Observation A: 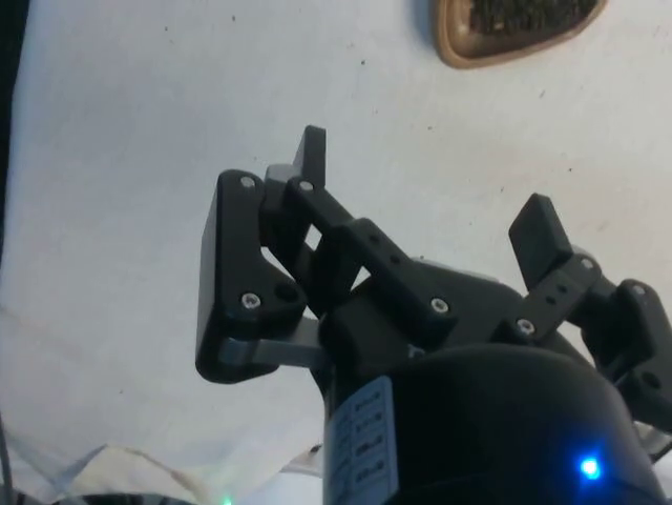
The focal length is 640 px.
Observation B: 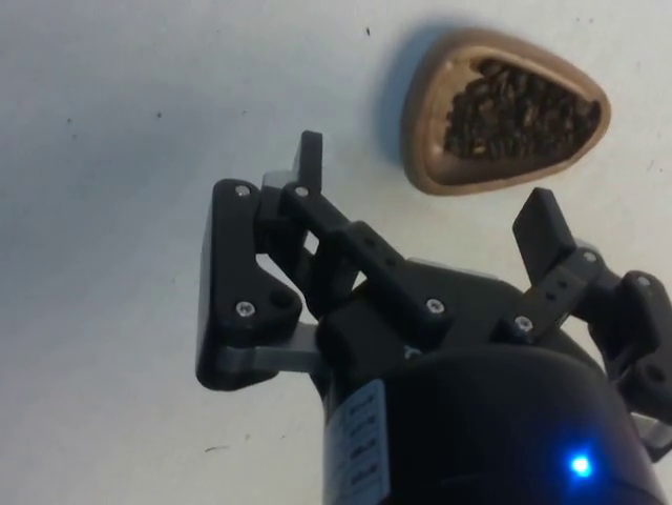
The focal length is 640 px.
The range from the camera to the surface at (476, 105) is 295mm.
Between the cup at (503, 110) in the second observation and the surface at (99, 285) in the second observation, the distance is 225mm.
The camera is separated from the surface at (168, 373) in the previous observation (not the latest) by 604mm.
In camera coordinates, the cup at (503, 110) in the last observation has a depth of 294mm.
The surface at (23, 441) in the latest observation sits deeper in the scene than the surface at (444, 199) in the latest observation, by 83mm.
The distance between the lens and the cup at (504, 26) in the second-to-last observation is 361mm.
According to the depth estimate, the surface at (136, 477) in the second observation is 448mm from the camera.
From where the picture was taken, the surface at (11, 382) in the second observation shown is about 382mm away.
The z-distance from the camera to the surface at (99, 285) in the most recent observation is 345mm.
